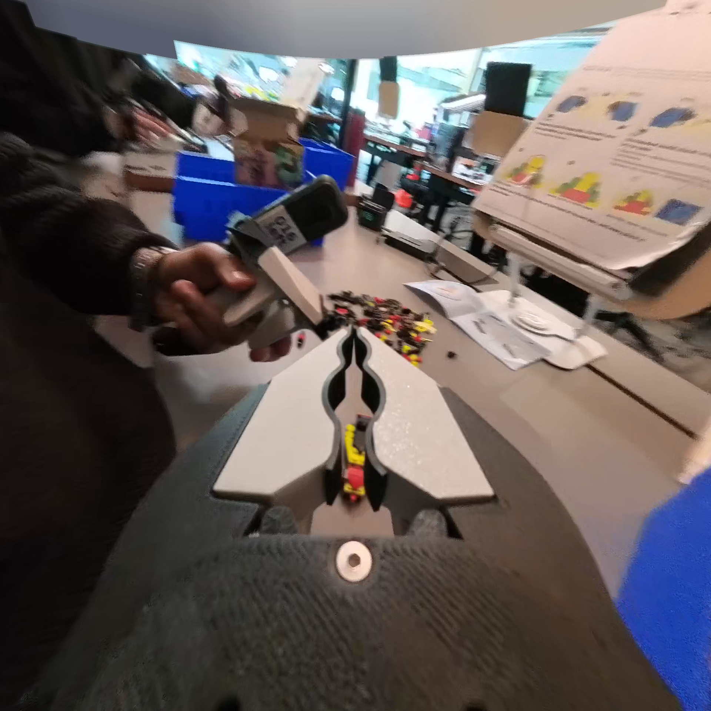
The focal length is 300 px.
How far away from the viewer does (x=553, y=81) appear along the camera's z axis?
193.18 inches

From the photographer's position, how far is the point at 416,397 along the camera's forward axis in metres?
0.091

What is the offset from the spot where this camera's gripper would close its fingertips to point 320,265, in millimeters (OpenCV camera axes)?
(-69, -160, 428)

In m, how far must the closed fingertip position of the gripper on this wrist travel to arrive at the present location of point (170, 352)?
0.175

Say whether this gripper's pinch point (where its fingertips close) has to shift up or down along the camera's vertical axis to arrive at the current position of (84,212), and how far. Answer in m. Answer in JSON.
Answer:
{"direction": "up", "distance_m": 0.113}

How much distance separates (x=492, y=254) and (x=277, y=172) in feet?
6.618

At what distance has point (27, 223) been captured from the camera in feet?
0.823

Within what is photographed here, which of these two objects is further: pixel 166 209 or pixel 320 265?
pixel 166 209

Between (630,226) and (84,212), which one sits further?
(630,226)

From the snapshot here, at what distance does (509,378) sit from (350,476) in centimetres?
29.0

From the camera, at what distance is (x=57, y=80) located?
30.07 inches

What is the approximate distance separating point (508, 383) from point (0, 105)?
129.5 centimetres

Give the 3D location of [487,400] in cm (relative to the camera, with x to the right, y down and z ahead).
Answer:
(16.6, 5.6, 37.5)

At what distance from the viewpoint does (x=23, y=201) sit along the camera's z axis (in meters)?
0.249

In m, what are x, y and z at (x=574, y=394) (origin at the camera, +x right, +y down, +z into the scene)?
(0.307, 0.055, 0.418)

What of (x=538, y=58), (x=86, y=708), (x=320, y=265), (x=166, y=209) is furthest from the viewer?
(x=538, y=58)

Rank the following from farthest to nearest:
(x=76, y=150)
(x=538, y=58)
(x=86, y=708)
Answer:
(x=538, y=58) > (x=76, y=150) > (x=86, y=708)

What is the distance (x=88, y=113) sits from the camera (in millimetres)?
793

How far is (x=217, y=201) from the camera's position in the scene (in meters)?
0.520

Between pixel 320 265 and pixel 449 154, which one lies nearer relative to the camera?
pixel 320 265

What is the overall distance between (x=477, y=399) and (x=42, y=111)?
1221 millimetres

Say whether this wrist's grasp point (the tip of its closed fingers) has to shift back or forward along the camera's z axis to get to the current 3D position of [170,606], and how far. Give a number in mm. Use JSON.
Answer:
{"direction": "back", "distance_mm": 108}

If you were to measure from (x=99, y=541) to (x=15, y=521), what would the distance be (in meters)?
0.040

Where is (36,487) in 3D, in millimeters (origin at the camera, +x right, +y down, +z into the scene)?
(-166, 69, 155)

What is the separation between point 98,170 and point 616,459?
1.254 meters

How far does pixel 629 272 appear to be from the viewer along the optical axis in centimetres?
36.8

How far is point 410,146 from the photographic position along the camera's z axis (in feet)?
7.921
